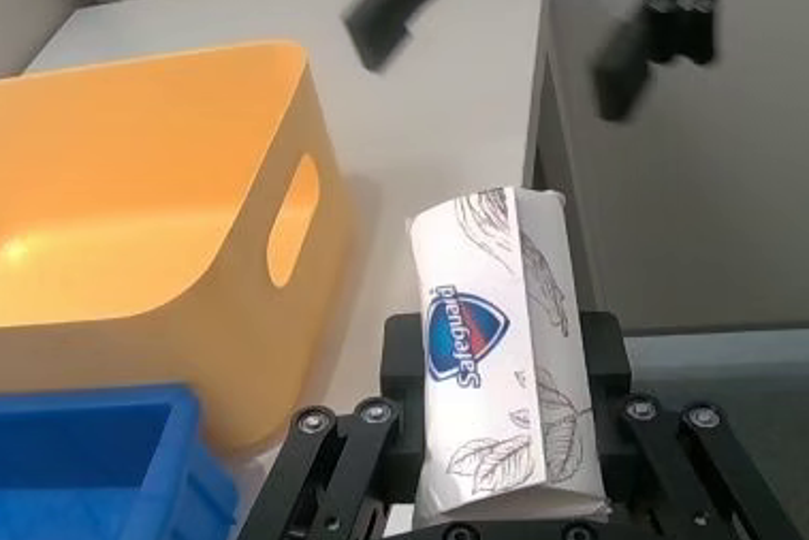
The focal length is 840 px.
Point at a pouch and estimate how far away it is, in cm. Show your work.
Position in the image: (494, 348)
Opposite edges: (426, 356), (583, 349)
Span in pixels = sqrt((583 - 426)^2 + (356 - 349)^2) = 157 px
True span: about 2.9 cm
Depth = focal length * true span / span in pixels = 840 * 2.9 / 157 = 15.5 cm
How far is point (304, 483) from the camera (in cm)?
13.8
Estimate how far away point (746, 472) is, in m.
0.14
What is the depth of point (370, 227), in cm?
53.4
